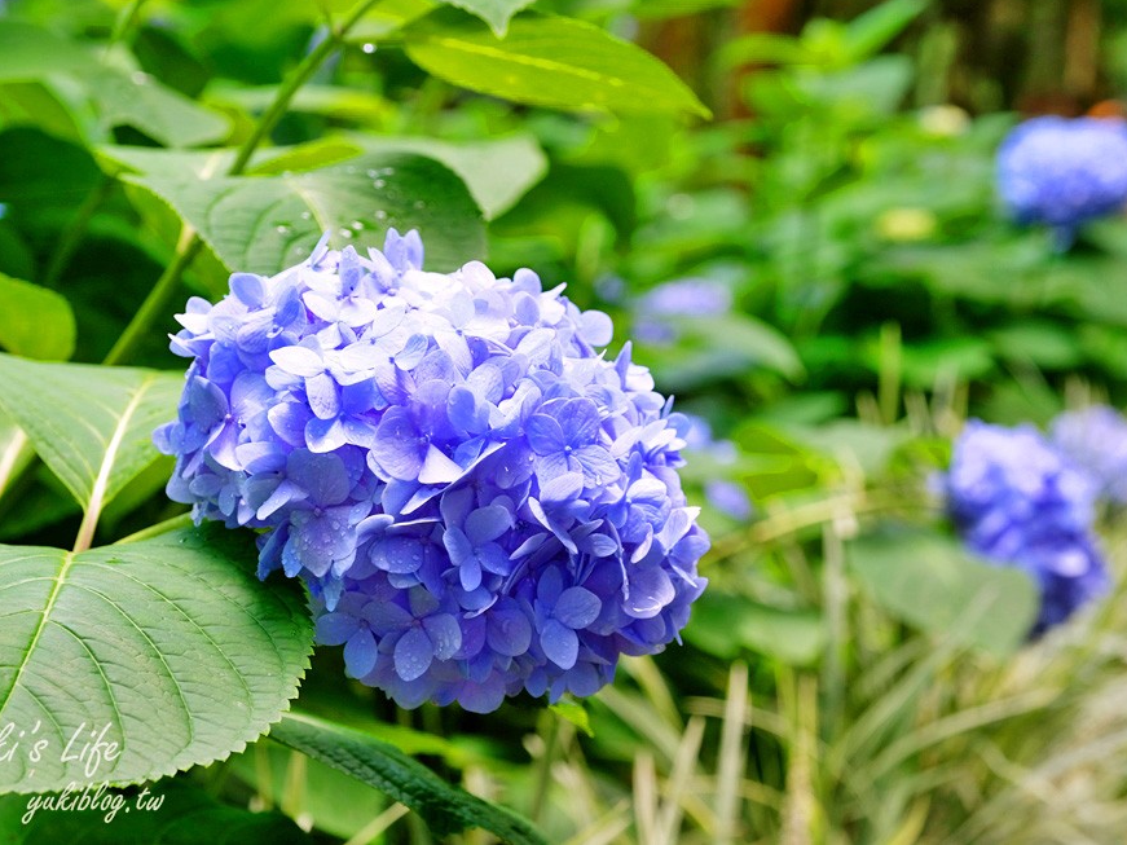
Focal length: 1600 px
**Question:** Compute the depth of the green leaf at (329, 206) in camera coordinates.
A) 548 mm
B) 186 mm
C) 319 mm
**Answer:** A

